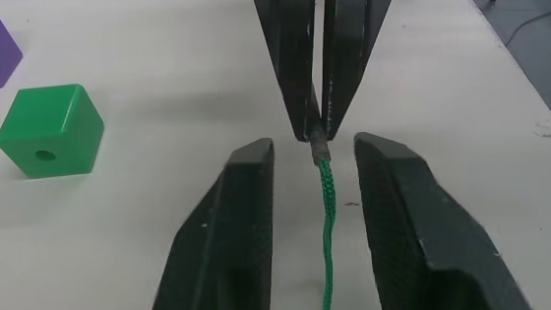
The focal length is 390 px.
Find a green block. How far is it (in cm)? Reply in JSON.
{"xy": [51, 129], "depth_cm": 15.2}
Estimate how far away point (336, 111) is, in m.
0.10
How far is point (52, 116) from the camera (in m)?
0.16
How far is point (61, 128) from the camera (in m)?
0.15
